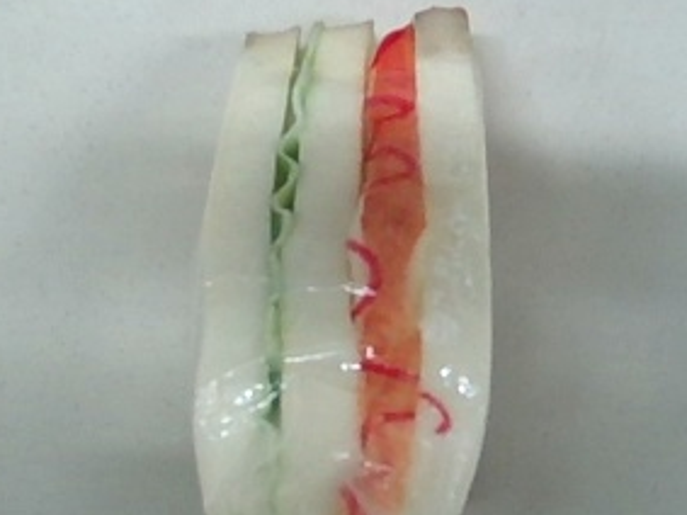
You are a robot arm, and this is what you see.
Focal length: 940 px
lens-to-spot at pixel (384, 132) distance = 163mm
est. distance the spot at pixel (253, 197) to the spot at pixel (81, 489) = 127mm
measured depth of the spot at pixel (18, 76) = 220mm
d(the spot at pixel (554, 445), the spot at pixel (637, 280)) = 48mm
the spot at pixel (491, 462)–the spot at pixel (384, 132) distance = 115mm
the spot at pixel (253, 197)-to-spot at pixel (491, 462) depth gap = 86mm
